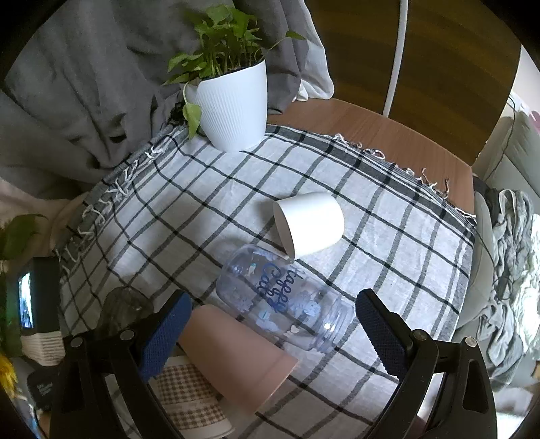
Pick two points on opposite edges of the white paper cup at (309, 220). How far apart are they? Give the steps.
True span ≈ 6.1 cm
Opposite edges: (301, 194), (319, 250)
Apparent span = √((319 − 301)² + (250 − 194)²) = 59 px
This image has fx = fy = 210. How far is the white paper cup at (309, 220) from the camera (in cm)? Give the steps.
Distance from the camera = focal length × true span ÷ apparent span = 210 × 6.1 ÷ 59 = 21.7 cm
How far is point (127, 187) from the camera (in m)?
0.331
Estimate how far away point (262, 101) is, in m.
0.296
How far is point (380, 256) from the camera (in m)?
0.238
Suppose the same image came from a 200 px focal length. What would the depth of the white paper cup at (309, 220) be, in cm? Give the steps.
Distance from the camera = focal length × true span ÷ apparent span = 200 × 6.1 ÷ 59 = 20.7 cm
